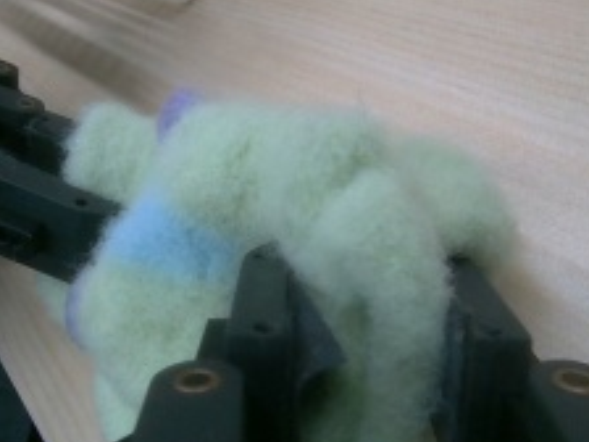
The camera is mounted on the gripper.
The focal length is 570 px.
Not the pixel distance, the real one: how far is the spot at x=261, y=438 from the spot at x=453, y=106 (mm)? Digits only.
96
If you stretched a string from the toy near x=269, y=235 straight to the spot at x=166, y=219, how long would it be (mm)? Digits only. If it isn't there, say "can't see it".
19
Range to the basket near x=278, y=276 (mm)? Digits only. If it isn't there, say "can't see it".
can't see it
